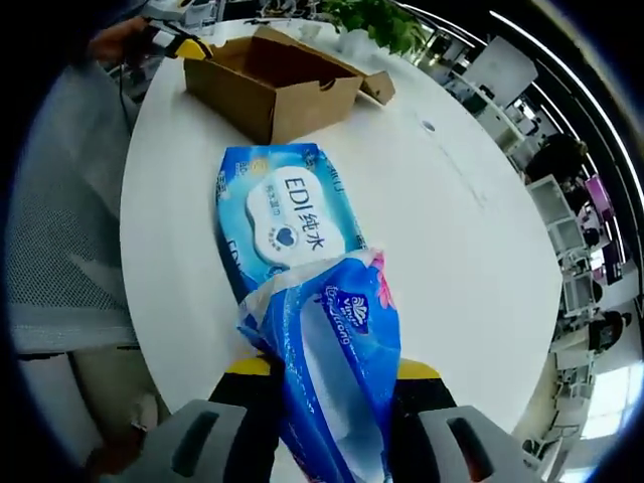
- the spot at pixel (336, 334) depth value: 2.9 inches.
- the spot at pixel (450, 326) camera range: 8.9 inches.
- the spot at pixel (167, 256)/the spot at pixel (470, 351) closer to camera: The spot at pixel (167, 256).
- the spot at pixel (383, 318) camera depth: 3.2 inches.
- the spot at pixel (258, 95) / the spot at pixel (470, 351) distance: 15.7 inches.
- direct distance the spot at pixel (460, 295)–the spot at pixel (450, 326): 1.9 inches.
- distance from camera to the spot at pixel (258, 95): 6.4 inches.
